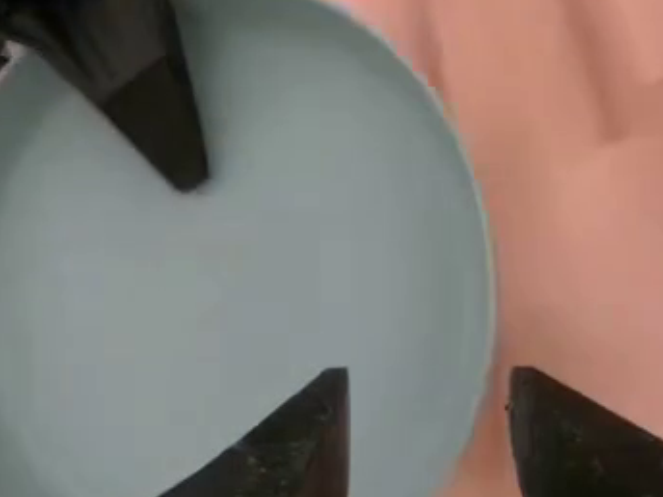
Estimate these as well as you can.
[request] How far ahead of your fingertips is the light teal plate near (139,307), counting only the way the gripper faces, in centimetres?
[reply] 9.1 centimetres.
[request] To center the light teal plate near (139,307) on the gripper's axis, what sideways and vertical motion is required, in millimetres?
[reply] Left 89 millimetres, then down 23 millimetres.
